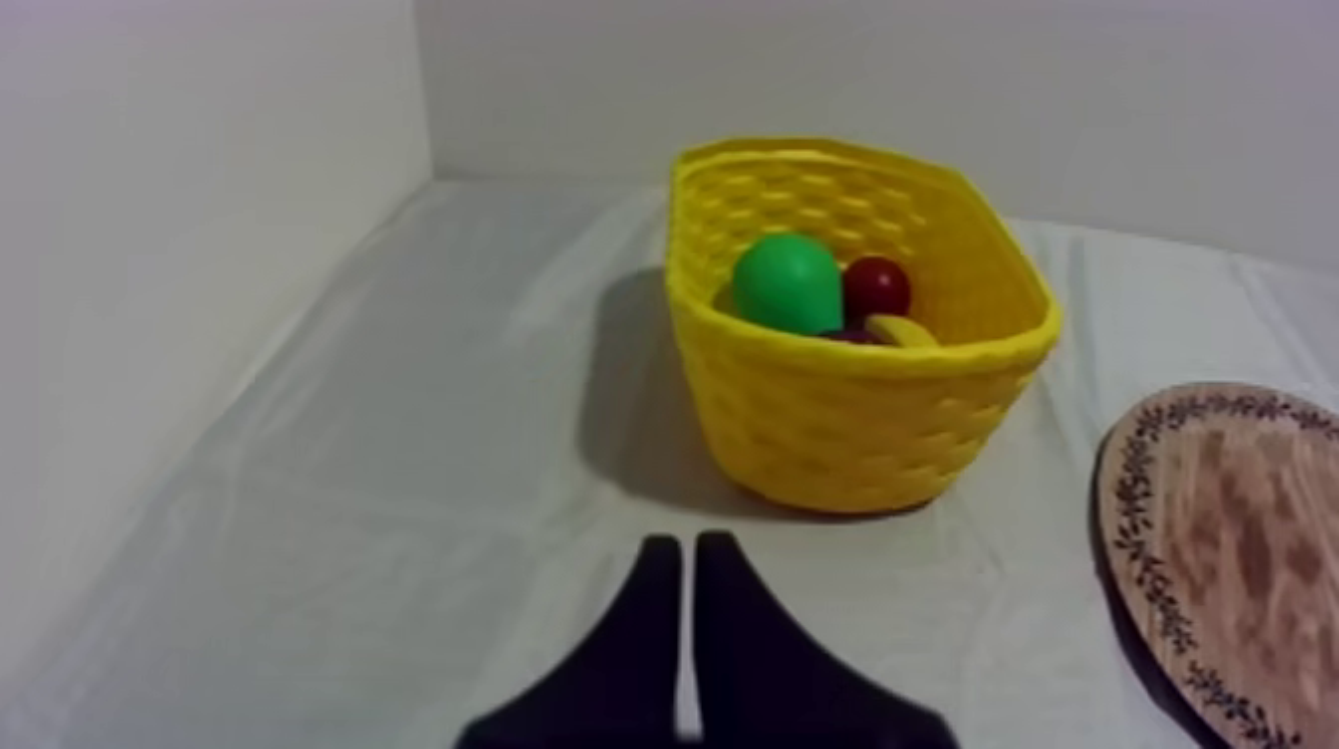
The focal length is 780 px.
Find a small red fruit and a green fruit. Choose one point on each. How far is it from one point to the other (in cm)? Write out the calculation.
Small red fruit: pixel (875, 287), depth ≈ 47.9 cm
Green fruit: pixel (788, 271), depth ≈ 43.7 cm
Offset across the image ≈ 6.4 cm
Depth offset = 47.9 − 43.7 = 4.2 cm
Straight-line distance = √(offset across the image² + depth offset²) = √(6.4² + 4.2²) = 7.7 cm
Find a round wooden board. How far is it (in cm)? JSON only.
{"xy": [1216, 487], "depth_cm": 35.7}
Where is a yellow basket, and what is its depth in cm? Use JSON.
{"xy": [847, 425], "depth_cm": 32.0}
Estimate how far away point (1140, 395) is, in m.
0.441
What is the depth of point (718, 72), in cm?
64.4
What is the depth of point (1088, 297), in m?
0.536
